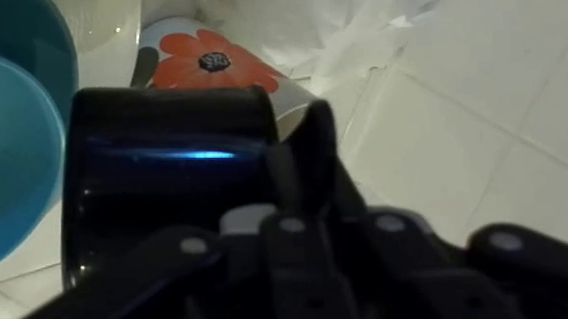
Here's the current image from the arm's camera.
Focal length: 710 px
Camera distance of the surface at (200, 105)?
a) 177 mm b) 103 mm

a

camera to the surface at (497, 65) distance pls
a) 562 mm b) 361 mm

a

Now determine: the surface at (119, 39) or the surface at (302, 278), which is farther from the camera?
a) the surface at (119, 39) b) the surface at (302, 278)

a

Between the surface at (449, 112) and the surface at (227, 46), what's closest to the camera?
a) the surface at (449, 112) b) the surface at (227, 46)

b

